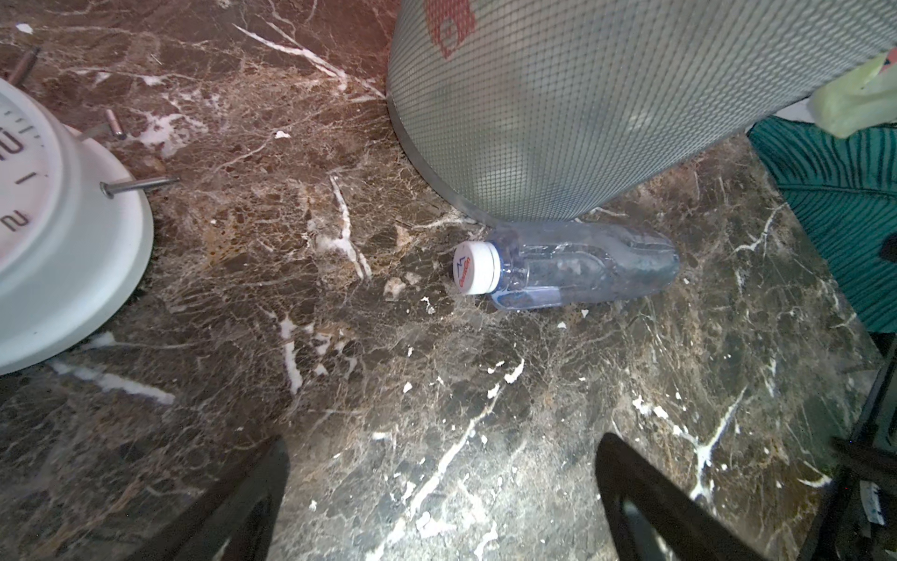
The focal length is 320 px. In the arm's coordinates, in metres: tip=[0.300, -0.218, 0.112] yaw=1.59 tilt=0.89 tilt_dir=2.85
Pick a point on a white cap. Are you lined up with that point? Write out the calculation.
White cap: pixel (478, 263)
Going straight down, the gripper lands at: (374, 429)
Gap right in the image ≈ 0.048 m
Gap up in the image ≈ 0.084 m
Image right, in the arm's axes = (cos(yaw), sin(yaw)) = (cos(1.59), sin(1.59)) = (-0.019, 1.000)
Image up, in the arm's axes = (-sin(yaw), cos(yaw)) = (-1.000, -0.019)
Move = gap right · image right + gap up · image up = 0.048 · (-0.019, 1.000) + 0.084 · (-1.000, -0.019) = (-0.085, 0.046) m
Goal = tip + move = (0.300, -0.218) + (-0.085, 0.046) = (0.215, -0.172) m
Distance to move = √((-0.085)² + 0.046²) = 0.097 m
Lined up (within 0.02 m)? 0.097 ≥ 0.02, so no
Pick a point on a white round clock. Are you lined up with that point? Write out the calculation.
White round clock: pixel (76, 236)
Going straight down, the gripper lands at: (374, 429)
Gap right in the image ≈ -0.129 m
Gap up in the image ≈ 0.070 m
Image right, in the arm's axes = (cos(yaw), sin(yaw)) = (cos(1.59), sin(1.59)) = (-0.019, 1.000)
Image up, in the arm's axes = (-sin(yaw), cos(yaw)) = (-1.000, -0.019)
Move = gap right · image right + gap up · image up = -0.129 · (-0.019, 1.000) + 0.070 · (-1.000, -0.019) = (-0.068, -0.130) m
Goal = tip + move = (0.300, -0.218) + (-0.068, -0.130) = (0.232, -0.348) m
Distance to move = √((-0.068)² + (-0.130)²) = 0.147 m
Lined up (within 0.02 m)? 0.147 ≥ 0.02, so no
